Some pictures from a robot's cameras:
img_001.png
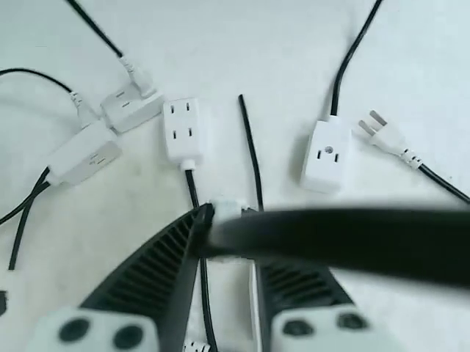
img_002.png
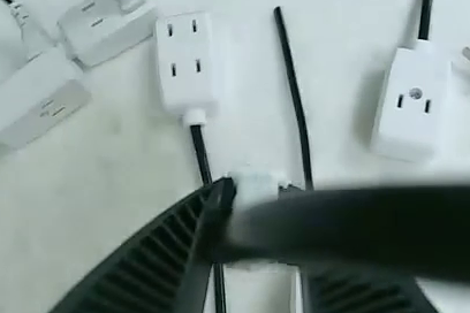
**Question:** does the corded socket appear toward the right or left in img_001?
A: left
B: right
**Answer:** A

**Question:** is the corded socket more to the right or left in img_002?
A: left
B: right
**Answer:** A

